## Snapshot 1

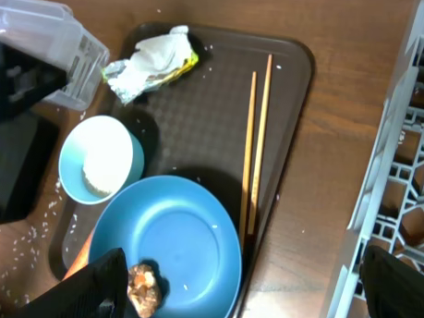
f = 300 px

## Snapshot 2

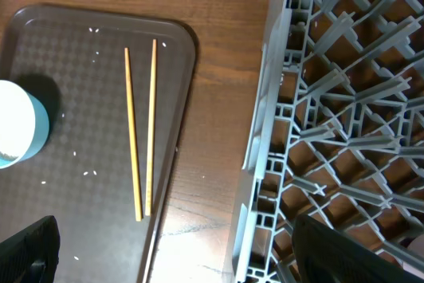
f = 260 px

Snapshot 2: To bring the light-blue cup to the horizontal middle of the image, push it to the right.
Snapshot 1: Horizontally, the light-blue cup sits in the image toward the left.
